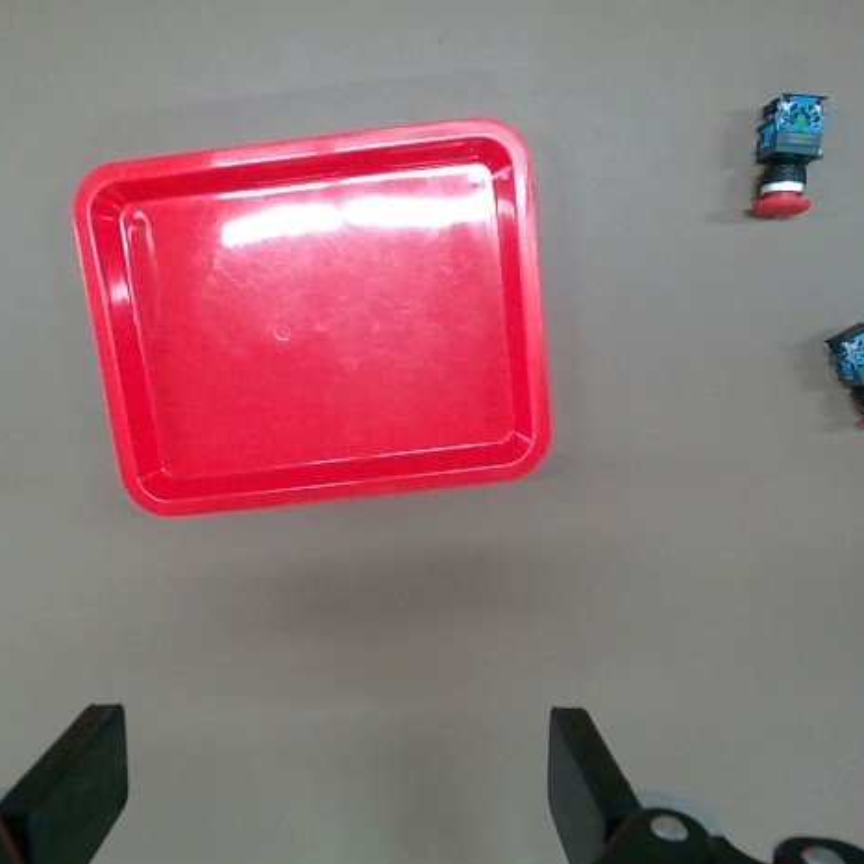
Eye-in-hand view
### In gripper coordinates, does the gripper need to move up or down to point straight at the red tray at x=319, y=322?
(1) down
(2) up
(2) up

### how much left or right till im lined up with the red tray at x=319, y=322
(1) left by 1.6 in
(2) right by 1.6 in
(1) left by 1.6 in

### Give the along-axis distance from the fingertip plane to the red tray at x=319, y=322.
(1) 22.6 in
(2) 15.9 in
(2) 15.9 in

